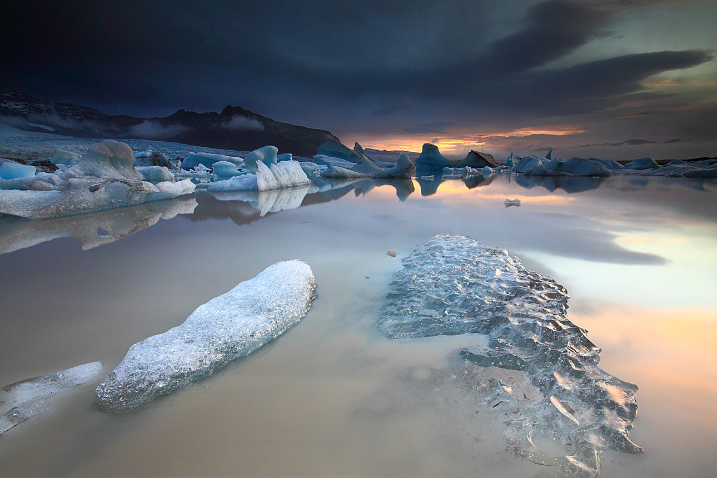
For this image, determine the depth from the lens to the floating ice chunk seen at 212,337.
Around 1.386 meters.
